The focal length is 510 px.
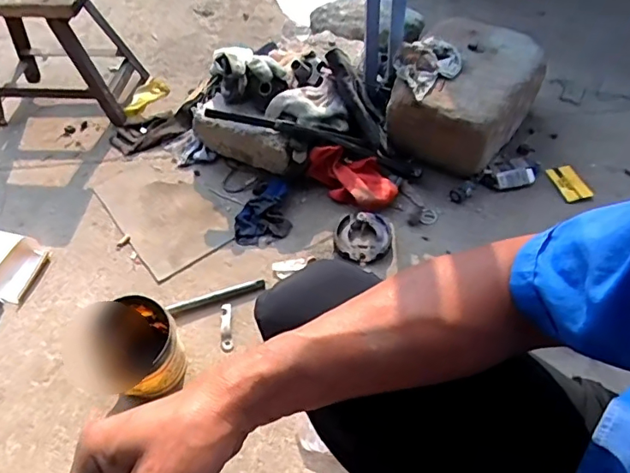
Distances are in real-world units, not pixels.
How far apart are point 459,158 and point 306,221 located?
0.28m

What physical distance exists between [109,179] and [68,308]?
264mm

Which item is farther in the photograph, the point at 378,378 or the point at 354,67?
the point at 354,67

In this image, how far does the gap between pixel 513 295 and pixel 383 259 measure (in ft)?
1.55

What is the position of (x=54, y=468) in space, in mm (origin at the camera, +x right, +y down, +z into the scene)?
(-345, 307, 684)

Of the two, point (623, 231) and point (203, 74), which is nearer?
point (623, 231)

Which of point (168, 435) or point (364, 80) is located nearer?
point (168, 435)

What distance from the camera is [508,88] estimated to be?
76.5cm

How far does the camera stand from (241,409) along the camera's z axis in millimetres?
329

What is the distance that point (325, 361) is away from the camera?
1.144ft

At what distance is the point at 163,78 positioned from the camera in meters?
1.08

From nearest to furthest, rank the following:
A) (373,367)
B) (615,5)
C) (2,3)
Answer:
(373,367), (615,5), (2,3)

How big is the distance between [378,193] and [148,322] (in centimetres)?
41.8

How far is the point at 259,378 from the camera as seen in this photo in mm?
333

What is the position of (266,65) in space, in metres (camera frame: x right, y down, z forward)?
(-0.079, -0.281, 0.845)

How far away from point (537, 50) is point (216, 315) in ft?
2.07

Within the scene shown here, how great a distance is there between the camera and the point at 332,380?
35.5 centimetres

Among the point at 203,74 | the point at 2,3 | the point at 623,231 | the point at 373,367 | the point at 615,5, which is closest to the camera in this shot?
the point at 623,231

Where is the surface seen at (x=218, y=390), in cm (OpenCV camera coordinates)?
(-6.2, 9.9, 33.0)

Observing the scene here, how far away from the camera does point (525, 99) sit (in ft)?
2.60

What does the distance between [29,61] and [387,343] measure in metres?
1.06

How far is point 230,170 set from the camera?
3.133 ft

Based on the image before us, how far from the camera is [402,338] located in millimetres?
356
